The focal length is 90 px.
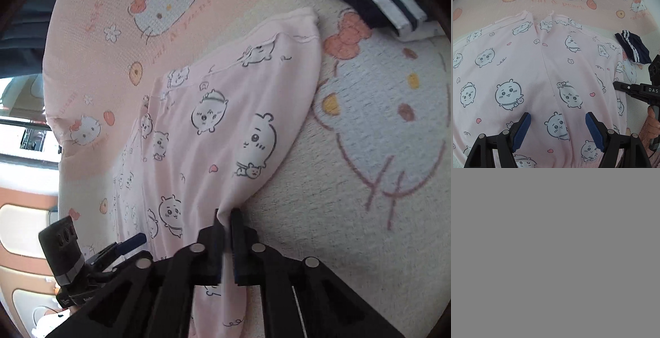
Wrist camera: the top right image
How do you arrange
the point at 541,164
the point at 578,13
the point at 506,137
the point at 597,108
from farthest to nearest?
the point at 578,13
the point at 597,108
the point at 541,164
the point at 506,137

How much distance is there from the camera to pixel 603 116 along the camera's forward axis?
13.2 cm

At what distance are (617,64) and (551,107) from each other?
18.5cm

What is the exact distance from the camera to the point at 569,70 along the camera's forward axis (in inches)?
6.09

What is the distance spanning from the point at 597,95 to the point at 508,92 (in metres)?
0.140

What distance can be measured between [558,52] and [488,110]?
0.153 m

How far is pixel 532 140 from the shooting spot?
0.349 feet

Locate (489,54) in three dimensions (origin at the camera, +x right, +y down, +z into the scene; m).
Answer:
(-0.124, -0.057, 0.130)

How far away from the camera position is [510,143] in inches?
2.38

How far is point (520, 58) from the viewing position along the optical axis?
140 millimetres

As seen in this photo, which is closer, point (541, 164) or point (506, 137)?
point (506, 137)

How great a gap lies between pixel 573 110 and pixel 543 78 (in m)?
0.065

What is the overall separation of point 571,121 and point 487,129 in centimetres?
12.8

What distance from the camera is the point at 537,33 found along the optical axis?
0.534 feet

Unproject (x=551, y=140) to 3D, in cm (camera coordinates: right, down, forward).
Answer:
(-0.7, 7.9, 11.1)

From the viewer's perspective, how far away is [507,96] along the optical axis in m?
0.119

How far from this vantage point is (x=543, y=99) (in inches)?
5.08

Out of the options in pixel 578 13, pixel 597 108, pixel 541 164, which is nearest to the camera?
pixel 541 164

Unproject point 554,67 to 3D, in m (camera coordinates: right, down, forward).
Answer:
(-0.004, -0.026, 0.146)

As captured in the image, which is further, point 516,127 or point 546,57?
point 546,57

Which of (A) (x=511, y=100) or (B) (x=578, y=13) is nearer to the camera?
(A) (x=511, y=100)

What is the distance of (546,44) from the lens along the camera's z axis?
16.2cm

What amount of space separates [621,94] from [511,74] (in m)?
0.214
